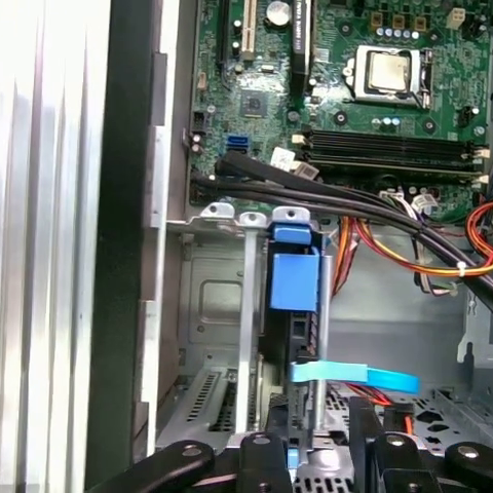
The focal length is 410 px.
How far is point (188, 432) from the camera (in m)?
0.21
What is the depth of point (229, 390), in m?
0.29
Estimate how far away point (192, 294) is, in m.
0.34
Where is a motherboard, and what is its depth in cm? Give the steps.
Pixel: (350, 92)
Edge pixels: (195, 99), (487, 108)
Apparent size = sqrt((487 - 195)**2 + (108 - 99)**2) = 292 px
Physical size ~ 24.4 cm
Distance = focal length * physical size / apparent size = 410 * 24.4 / 292 = 34.3 cm
